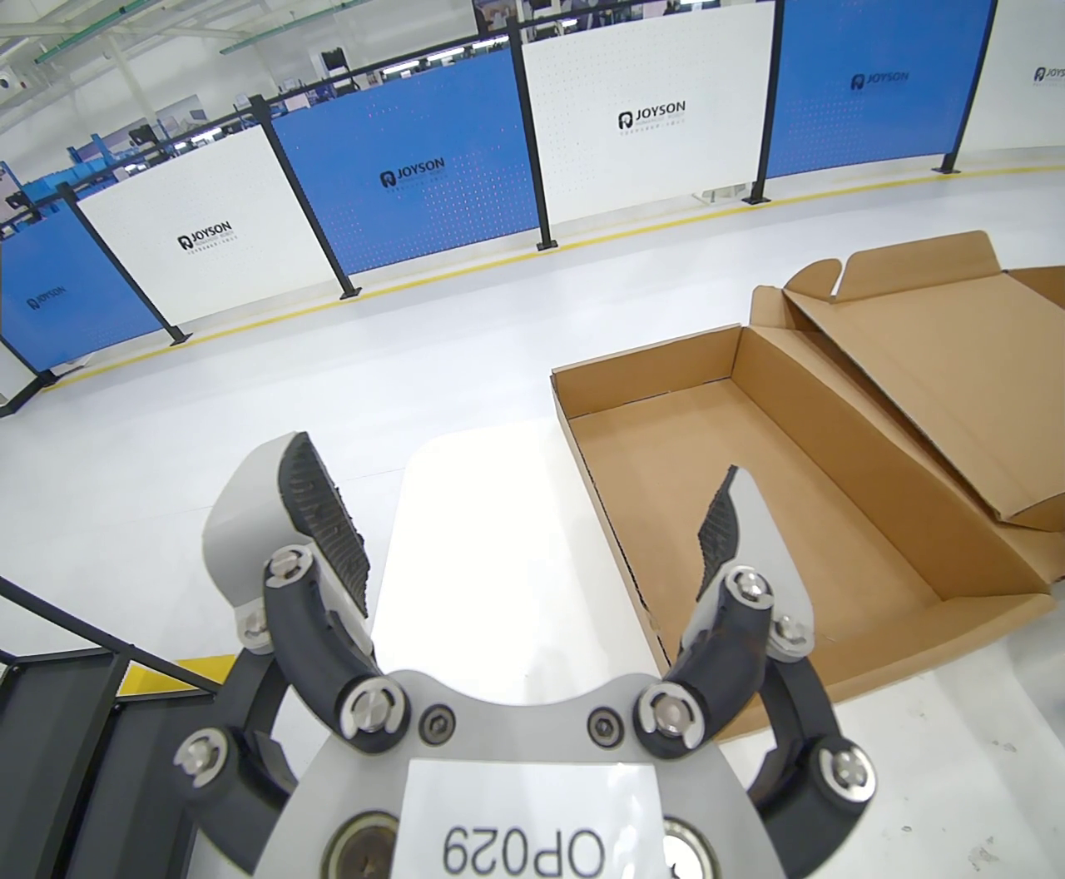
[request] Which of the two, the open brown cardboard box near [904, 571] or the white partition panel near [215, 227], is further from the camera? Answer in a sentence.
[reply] Checking the open brown cardboard box near [904, 571] against the white partition panel near [215, 227], the farther from the camera turns out to be the white partition panel.
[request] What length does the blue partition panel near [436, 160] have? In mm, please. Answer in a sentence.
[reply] The real-world length of the blue partition panel near [436, 160] comes to approximately 1310 mm.
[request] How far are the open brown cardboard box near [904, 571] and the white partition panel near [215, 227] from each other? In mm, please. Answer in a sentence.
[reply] Going straight from the open brown cardboard box near [904, 571] to the white partition panel near [215, 227] covers 3239 mm.
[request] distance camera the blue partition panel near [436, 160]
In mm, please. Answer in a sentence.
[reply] From where the picture was taken, the blue partition panel near [436, 160] is about 2241 mm away.
